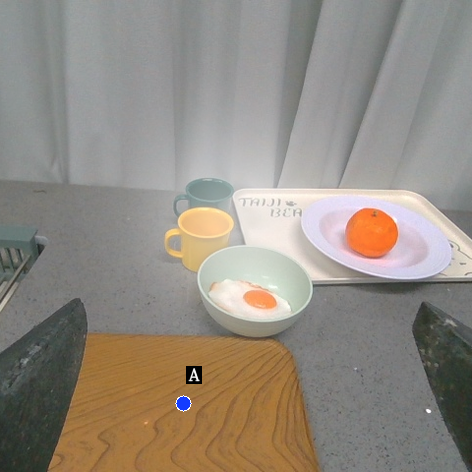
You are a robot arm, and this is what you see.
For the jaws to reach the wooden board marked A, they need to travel 36 mm to the left, 250 mm down and 164 mm forward.
